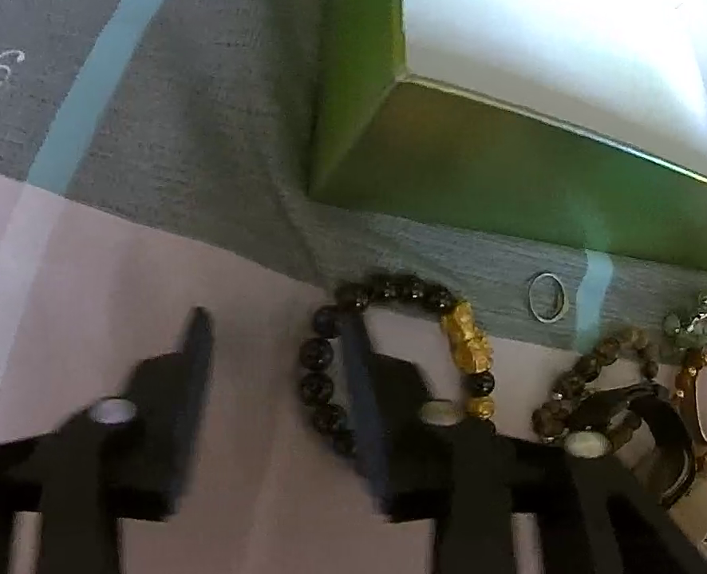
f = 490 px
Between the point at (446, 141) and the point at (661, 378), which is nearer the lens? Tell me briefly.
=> The point at (446, 141) is closest.
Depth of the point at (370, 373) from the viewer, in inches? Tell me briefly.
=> Somewhere near 3.9 in.
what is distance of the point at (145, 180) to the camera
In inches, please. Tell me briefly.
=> Its depth is about 5.3 in.
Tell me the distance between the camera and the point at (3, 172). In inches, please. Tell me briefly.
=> It's about 4.8 in away.
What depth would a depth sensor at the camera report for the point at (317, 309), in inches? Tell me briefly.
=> 5.8 in, roughly.
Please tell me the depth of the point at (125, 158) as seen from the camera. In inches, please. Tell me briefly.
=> The camera is 5.3 in from the point at (125, 158).
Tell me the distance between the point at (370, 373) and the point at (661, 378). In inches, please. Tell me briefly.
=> Close to 6.8 in.
